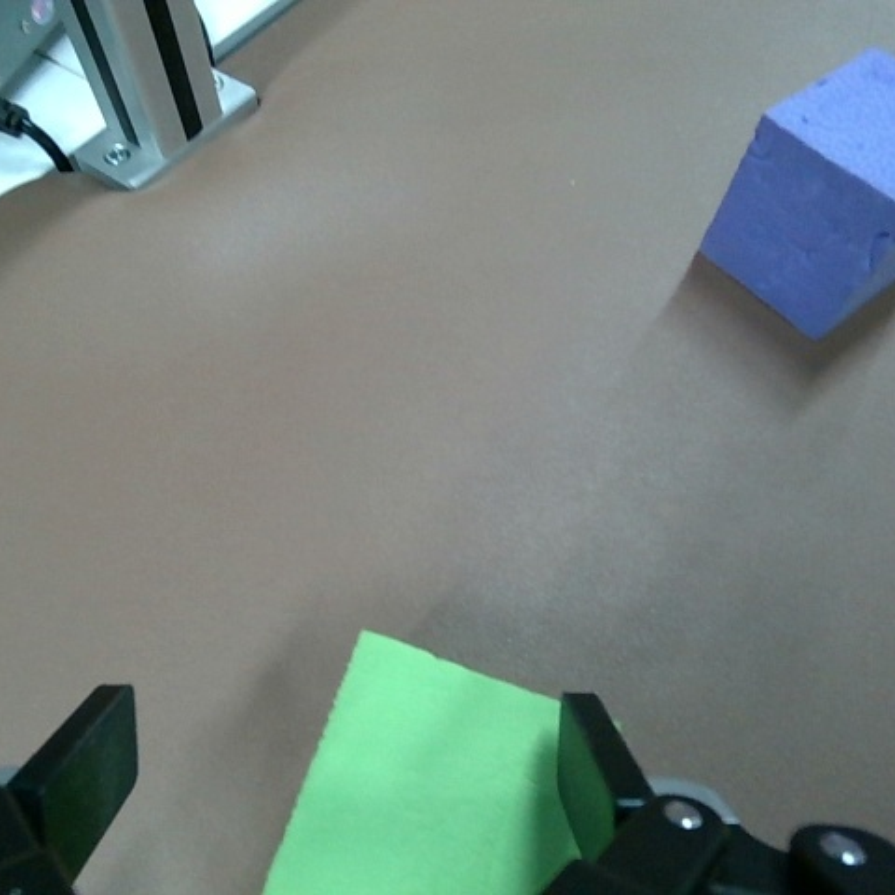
Q: Which is it in the photo: is the purple block at <858, 168> to the left or to the right of the green block at <427, 797>?
A: Right
Q: With respect to the purple block at <858, 168>, where is the green block at <427, 797> in depth from the camera: closer or farther?
A: Closer
Q: Direction in the image for moving the green block at <427, 797> to the purple block at <858, 168>? Answer up or down.
A: Up
